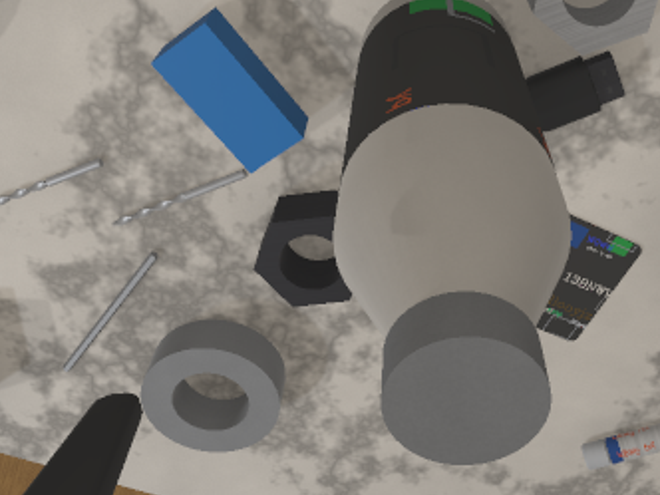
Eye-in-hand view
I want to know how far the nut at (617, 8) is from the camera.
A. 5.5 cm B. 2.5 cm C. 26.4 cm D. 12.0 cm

C

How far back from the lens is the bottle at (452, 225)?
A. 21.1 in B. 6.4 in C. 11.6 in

B

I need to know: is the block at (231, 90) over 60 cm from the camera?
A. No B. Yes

A

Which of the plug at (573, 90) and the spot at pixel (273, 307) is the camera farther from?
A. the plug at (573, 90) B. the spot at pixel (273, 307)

B

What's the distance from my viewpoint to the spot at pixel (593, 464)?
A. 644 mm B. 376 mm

B

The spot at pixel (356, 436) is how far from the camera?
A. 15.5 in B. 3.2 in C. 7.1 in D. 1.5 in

A

